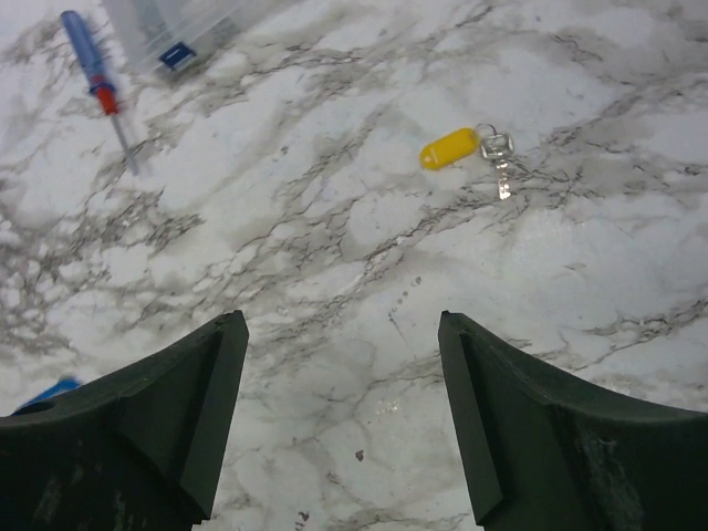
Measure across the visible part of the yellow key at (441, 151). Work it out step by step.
Physical span ≈ 5.0 cm
Edge pixels: (420, 162), (478, 135)
Span in pixels = √((478 - 420)² + (162 - 135)²) = 64 px
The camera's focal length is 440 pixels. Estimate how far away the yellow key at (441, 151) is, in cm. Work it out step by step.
Distance from the camera = focal length · physical span / span in pixels = 440 · 5.0 / 64 = 34.4 cm
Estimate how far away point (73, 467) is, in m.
0.061
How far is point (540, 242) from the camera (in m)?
0.334
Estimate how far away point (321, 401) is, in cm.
37.9
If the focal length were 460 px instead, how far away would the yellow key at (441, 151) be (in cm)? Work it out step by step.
Distance from the camera = focal length · physical span / span in pixels = 460 · 5.0 / 64 = 35.9 cm
